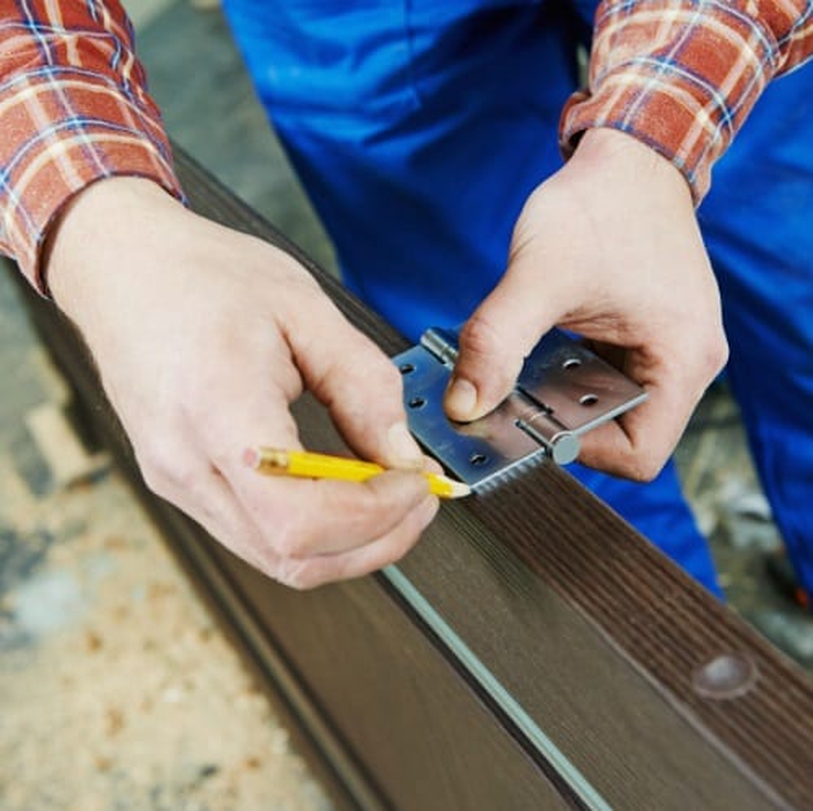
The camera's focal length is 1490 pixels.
<question>I'd like the distance from the camera to point 716,626. Answer in centimeters.</question>
<answer>48 cm</answer>
<question>depth from camera for the metal hinge at 524,416
Answer in centimeters.</question>
<answer>57 cm</answer>
<question>What distance separates the yellow pencil at 337,468 from the camera? Answer in centimeters.</question>
<answer>48 cm</answer>
<question>When you look at this photo, can you tell me which of the two, point 649,405 or point 132,275, is positioned farther away from the camera that took it?</question>
<answer>Point 649,405</answer>
<question>Tell me the distance from the camera to point 39,134. Answer in centimeters.</question>
<answer>56 cm</answer>
<question>I'd like to know the distance between the metal hinge at 524,416 and the yellow pencil at 337,468. Answer in centimeters.</question>
<answer>11 cm</answer>
<question>Kindly provide the distance between point 649,405 and point 132,275. Answer in centimeters.</question>
<answer>21 cm</answer>
